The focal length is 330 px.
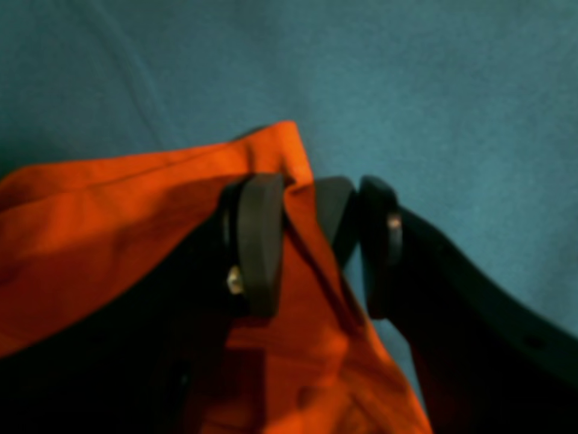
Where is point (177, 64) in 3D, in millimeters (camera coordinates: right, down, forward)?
(-35, -49, 109)

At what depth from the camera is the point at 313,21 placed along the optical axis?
103 millimetres

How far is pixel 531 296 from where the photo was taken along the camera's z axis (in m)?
0.110

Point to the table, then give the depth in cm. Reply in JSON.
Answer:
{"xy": [474, 121], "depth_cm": 10.4}

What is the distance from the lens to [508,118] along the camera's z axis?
10.3cm

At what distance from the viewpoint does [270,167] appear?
4.38 inches

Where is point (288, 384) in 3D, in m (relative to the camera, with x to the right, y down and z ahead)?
(0.000, 0.053, 0.105)

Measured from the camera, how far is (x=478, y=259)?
109mm

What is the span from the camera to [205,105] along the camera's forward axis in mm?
111

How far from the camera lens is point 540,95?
101mm

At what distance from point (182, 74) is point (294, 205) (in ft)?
0.183

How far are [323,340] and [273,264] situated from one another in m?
0.032

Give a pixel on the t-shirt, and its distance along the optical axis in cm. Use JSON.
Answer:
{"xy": [82, 242], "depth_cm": 10.5}

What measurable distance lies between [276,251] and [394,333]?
4.7 centimetres

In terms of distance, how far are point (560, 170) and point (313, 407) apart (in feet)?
0.375

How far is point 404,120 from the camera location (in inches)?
4.15
